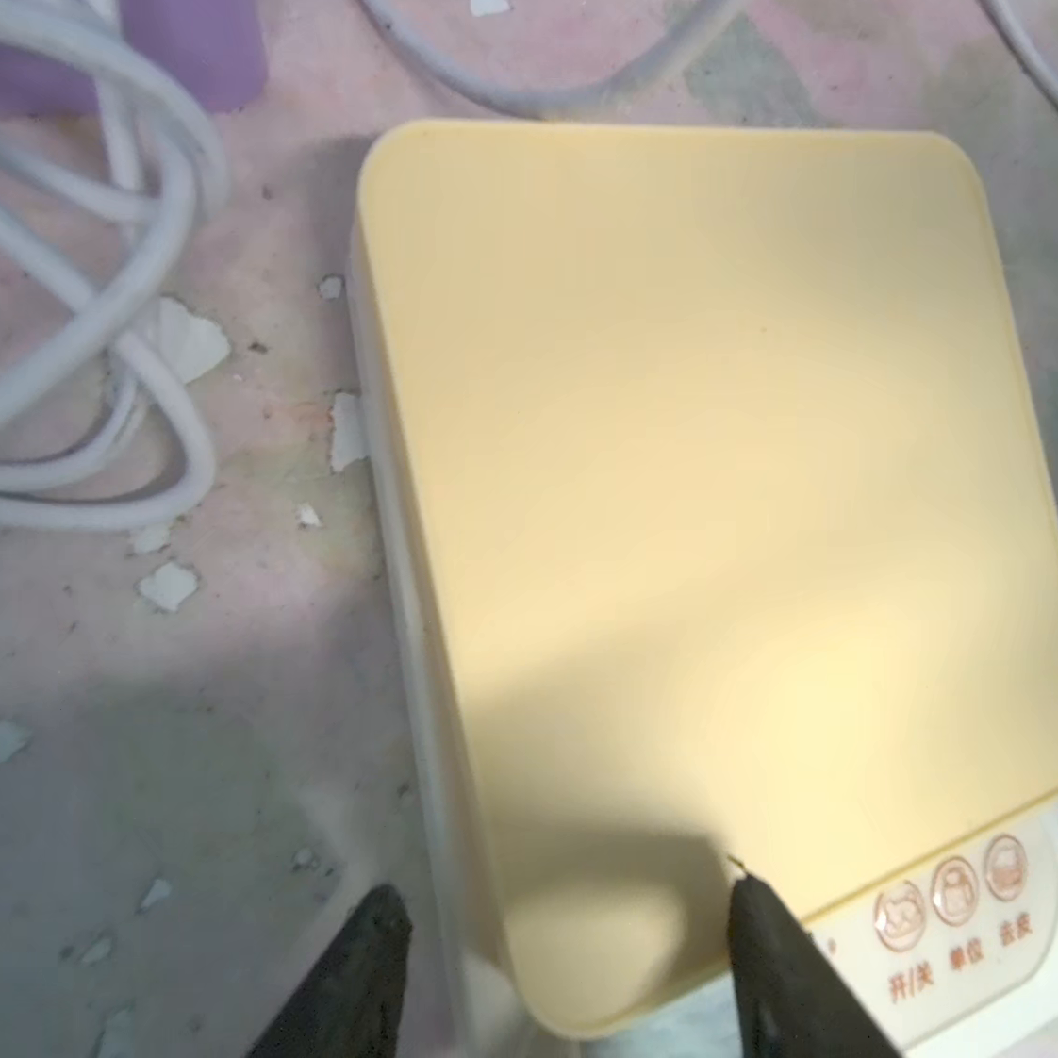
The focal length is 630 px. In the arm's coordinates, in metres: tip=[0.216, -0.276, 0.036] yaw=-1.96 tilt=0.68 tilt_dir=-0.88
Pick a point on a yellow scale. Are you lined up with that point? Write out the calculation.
Yellow scale: pixel (739, 623)
Where the gripper would land if lowered vertically: (566, 891)
Offset right in the picture ≈ 0.027 m
Offset up in the picture ≈ 0.037 m
Picture right, in the arm's axes = (cos(yaw), sin(yaw)) = (cos(-1.96), sin(-1.96)) = (-0.379, -0.925)
Picture up, in the arm's axes = (-sin(yaw), cos(yaw)) = (0.925, -0.379)
Move = offset right × picture right + offset up × picture up = 0.027 × (-0.379, -0.925) + 0.037 × (0.925, -0.379) = (0.024, -0.039) m
Target = tip + move = (0.216, -0.276) + (0.024, -0.039) = (0.240, -0.315) m
Distance to move = √(0.024² + (-0.039)²) = 0.046 m
Lined up (within 0.02 m)? 0.046 ≥ 0.02, so no
